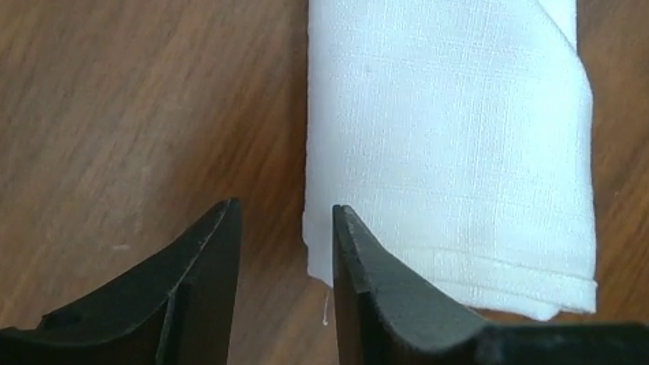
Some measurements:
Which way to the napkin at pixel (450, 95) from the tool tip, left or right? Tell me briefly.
Right, as far as I can tell.

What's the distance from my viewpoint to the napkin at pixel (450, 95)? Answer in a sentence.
I'd estimate 6.3 inches.

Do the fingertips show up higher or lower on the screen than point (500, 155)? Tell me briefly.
In the picture, the fingertips appear lower than point (500, 155).

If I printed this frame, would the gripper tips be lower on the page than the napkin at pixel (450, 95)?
Yes.

